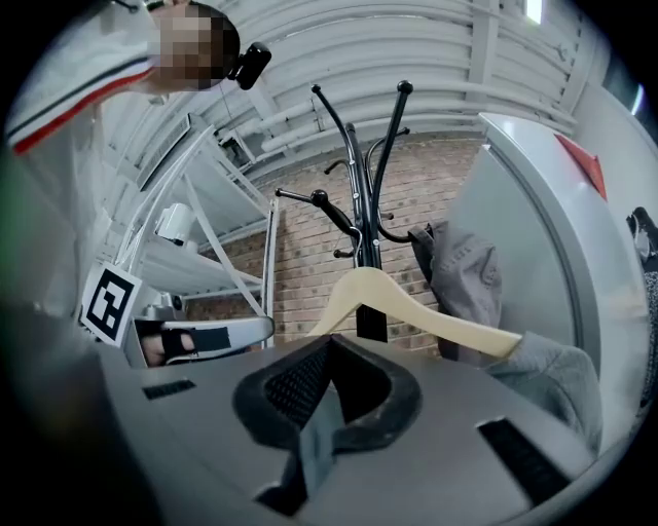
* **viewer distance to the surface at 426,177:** 32.9 inches
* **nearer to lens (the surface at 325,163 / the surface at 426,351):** The surface at 426,351
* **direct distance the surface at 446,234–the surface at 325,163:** 48.0 inches
